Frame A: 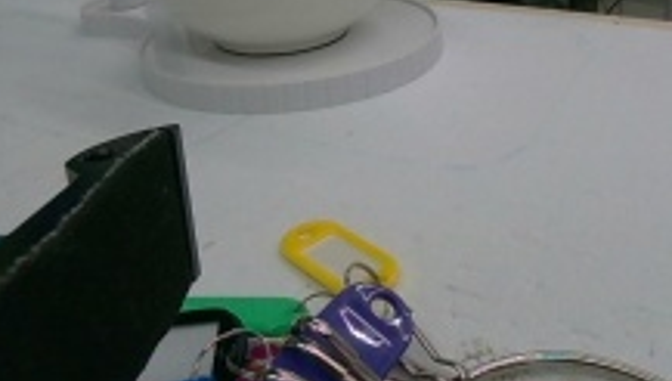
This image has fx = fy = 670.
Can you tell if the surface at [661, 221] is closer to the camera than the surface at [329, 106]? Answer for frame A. Yes.
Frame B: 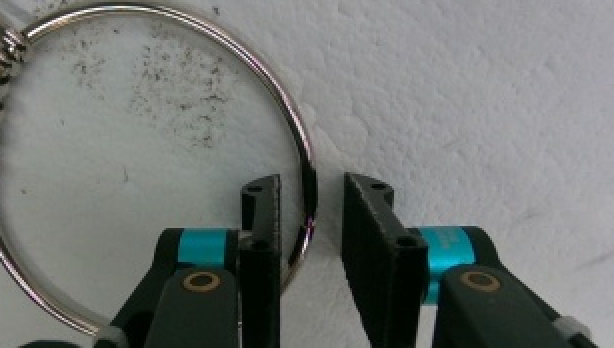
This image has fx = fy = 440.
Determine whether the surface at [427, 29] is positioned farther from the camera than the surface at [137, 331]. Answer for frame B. Yes.
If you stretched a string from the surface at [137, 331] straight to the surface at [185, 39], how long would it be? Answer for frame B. Approximately 63 mm.
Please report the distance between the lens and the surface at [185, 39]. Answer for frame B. Approximately 95 mm.
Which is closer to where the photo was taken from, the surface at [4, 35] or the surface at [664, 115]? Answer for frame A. The surface at [664, 115].
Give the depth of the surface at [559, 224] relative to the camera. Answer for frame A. Approximately 221 mm.
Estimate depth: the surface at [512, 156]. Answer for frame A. Approximately 259 mm.
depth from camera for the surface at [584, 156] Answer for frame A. Approximately 252 mm.
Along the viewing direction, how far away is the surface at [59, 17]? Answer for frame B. Approximately 91 mm.
